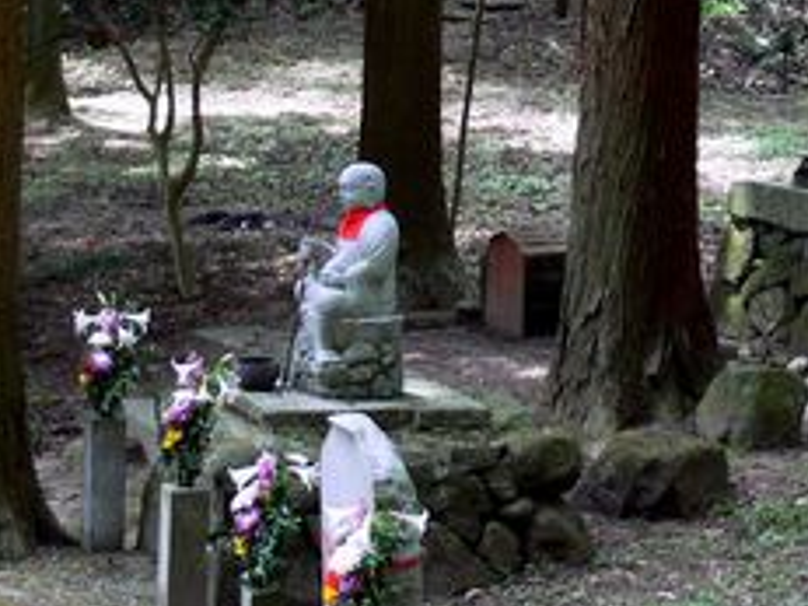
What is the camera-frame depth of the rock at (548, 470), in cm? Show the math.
Opposite edges: (505, 464), (584, 464)
Real span parallel to the image plane ~ 32.5 cm
Apparent span = 584 - 505 = 79 px
Focal length ~ 2140 px
Distance = focal length * real span / apparent span = 2140 * 32.5 / 79 = 880.4 cm
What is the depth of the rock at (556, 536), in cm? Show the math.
Opposite edges: (526, 538), (592, 538)
Real span parallel to the image plane ~ 27.4 cm
Apparent span = 592 - 526 = 66 px
Distance = focal length * real span / apparent span = 2140 * 27.4 / 66 = 888.4 cm
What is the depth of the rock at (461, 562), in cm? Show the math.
Opposite edges: (434, 518), (434, 596)
Real span parallel to the image plane ~ 31.4 cm
Apparent span = 596 - 518 = 78 px
Distance = focal length * real span / apparent span = 2140 * 31.4 / 78 = 861.5 cm
